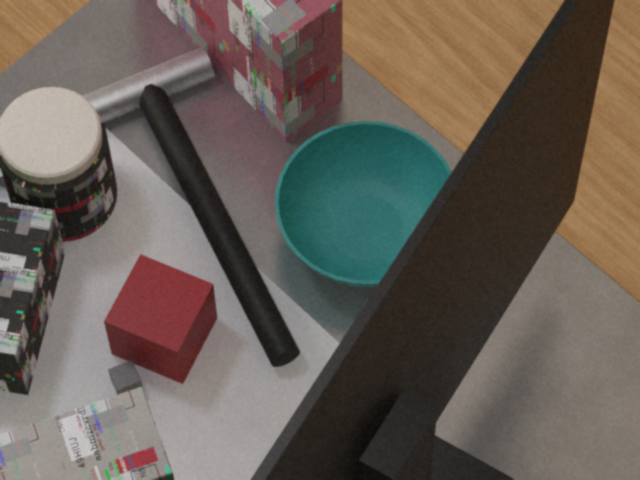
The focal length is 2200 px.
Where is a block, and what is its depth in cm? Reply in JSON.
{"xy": [125, 377], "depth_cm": 168.4}
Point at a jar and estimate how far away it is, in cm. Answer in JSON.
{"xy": [58, 159], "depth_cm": 166.7}
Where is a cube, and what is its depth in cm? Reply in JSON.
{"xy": [161, 318], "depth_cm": 166.0}
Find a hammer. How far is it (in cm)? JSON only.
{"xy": [199, 187], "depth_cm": 175.1}
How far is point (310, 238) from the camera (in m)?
1.745
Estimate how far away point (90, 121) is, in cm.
168.1
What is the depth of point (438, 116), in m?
2.507
